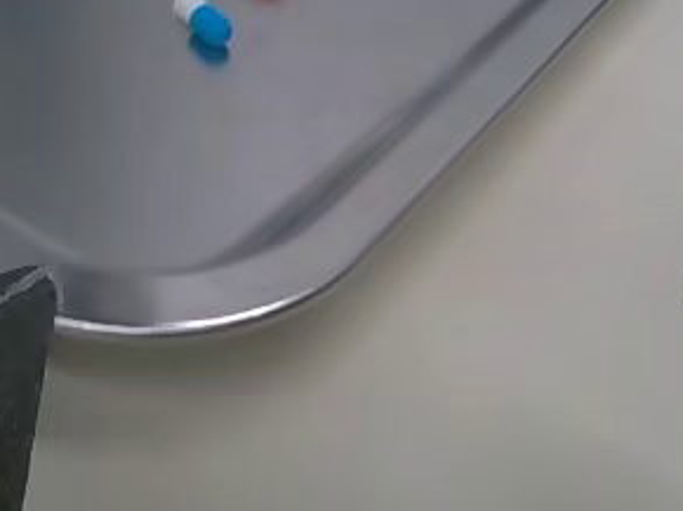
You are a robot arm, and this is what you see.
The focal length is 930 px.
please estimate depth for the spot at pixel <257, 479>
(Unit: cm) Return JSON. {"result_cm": 15.0}
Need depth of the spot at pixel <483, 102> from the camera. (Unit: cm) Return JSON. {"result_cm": 19.4}
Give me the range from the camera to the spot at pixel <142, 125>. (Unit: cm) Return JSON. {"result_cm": 20.6}
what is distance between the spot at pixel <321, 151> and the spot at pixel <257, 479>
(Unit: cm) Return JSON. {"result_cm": 8.4}
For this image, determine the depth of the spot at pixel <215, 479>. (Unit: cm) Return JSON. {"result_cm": 14.9}
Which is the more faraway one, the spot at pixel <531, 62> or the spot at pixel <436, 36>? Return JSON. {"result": "spot at pixel <436, 36>"}
